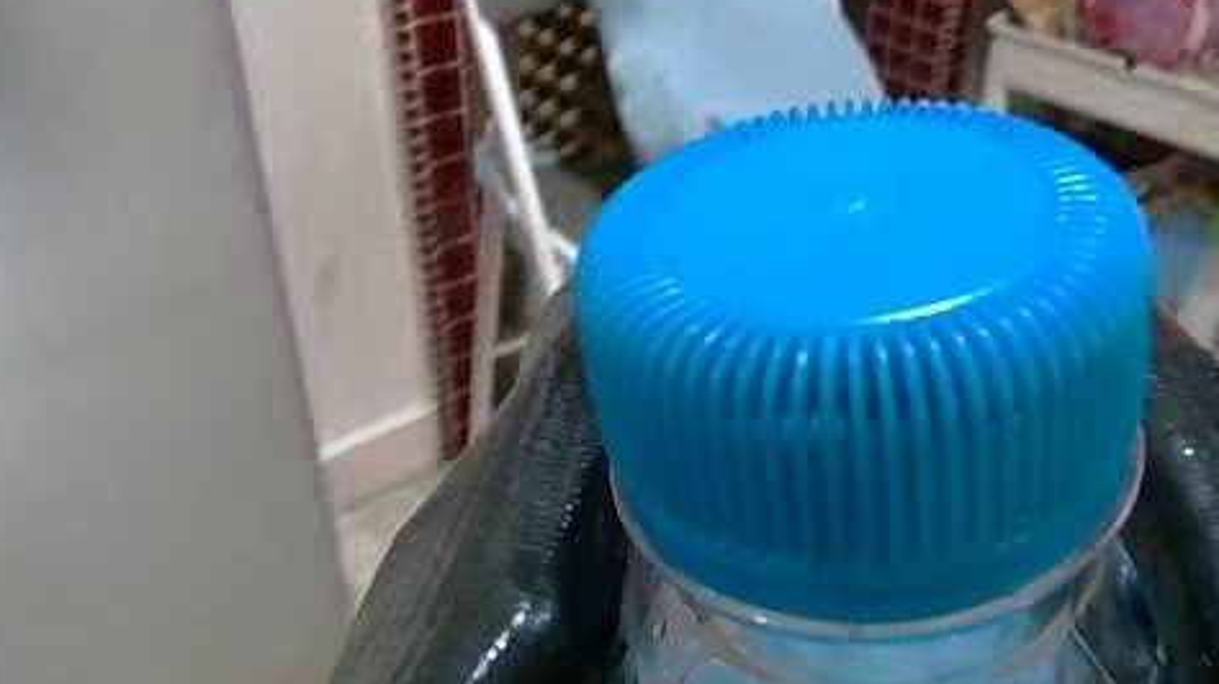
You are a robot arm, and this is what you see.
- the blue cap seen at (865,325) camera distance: 5.6 centimeters.
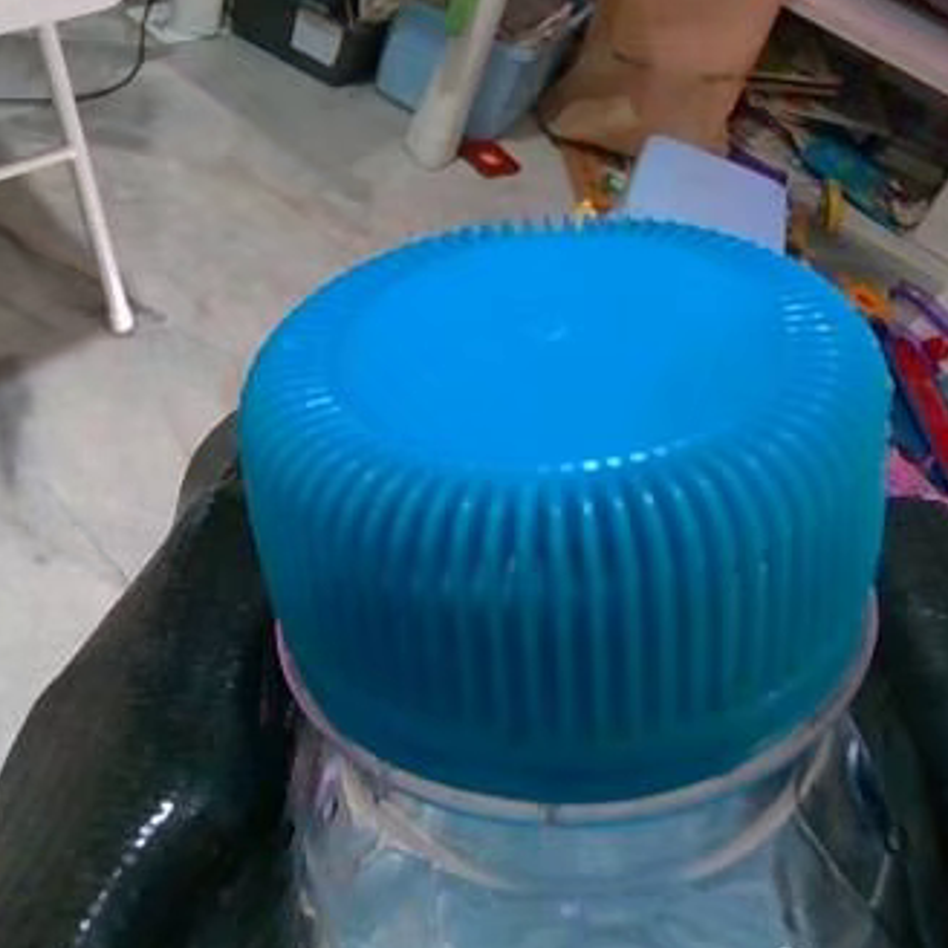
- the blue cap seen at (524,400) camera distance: 6.0 centimeters.
